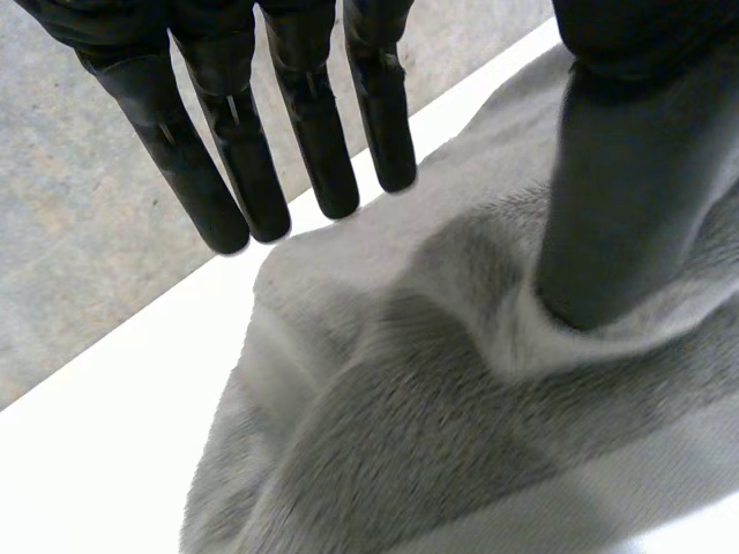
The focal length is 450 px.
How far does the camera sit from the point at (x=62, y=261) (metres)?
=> 0.540 m
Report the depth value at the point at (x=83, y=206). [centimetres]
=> 53.8 cm
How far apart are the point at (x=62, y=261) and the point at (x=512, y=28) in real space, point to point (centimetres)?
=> 76.1 cm
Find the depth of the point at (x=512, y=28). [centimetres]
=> 75.8 cm
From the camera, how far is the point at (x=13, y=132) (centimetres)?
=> 49.4 cm
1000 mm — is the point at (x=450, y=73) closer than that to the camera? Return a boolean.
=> true
